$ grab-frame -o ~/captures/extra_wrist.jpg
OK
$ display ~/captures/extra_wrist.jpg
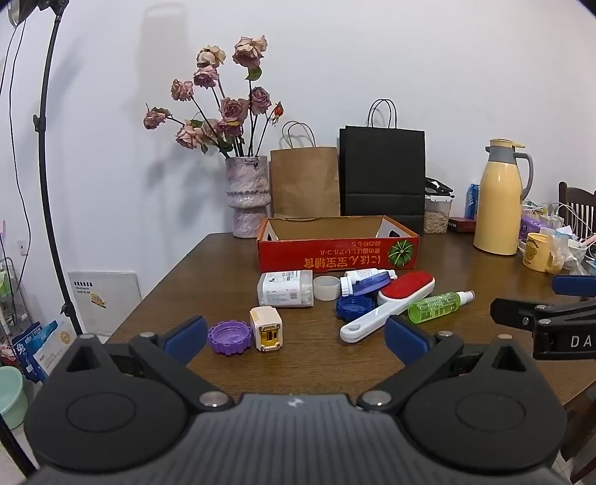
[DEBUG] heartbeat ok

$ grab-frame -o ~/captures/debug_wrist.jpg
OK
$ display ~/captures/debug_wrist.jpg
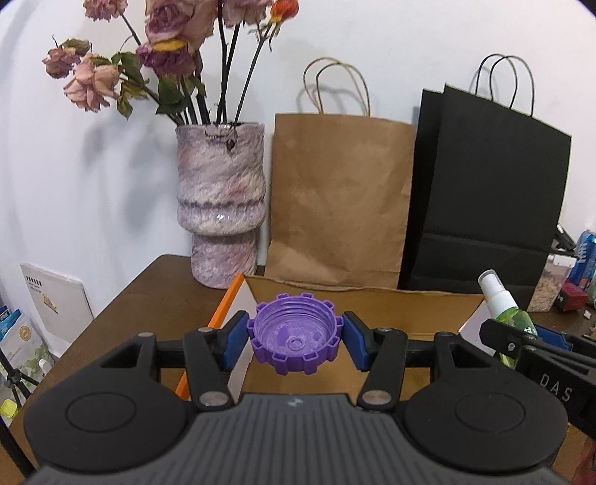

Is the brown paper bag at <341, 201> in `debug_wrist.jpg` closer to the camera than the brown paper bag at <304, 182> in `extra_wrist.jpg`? yes
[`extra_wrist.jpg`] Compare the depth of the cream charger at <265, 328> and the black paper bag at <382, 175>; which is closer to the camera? the cream charger
